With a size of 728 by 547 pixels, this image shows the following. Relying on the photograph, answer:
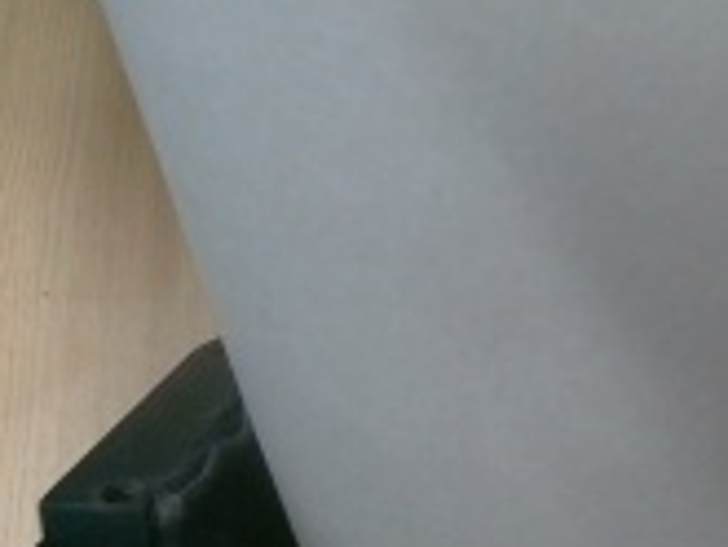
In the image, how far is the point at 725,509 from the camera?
0.050 meters

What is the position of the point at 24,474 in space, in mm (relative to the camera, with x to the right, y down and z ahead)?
(-70, 43, 222)

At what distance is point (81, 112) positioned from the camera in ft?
0.915

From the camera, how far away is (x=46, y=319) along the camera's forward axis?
243 mm

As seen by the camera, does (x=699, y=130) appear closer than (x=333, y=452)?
Yes

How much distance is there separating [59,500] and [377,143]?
0.040 meters

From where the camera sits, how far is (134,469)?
7.4cm

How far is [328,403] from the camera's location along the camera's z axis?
0.058m

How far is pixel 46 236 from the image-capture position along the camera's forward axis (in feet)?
0.845

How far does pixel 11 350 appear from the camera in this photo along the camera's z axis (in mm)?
241

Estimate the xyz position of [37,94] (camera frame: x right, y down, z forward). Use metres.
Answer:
(-0.085, -0.048, 0.287)

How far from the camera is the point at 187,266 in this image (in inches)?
9.49

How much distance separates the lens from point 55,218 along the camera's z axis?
26.1 cm

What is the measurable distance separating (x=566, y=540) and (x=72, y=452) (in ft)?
0.601

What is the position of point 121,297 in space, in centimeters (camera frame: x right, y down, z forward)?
(-5.4, 0.6, 24.1)

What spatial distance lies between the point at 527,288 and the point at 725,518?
0.059 feet

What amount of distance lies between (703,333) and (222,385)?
0.166 feet

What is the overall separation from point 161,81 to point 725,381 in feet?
0.110
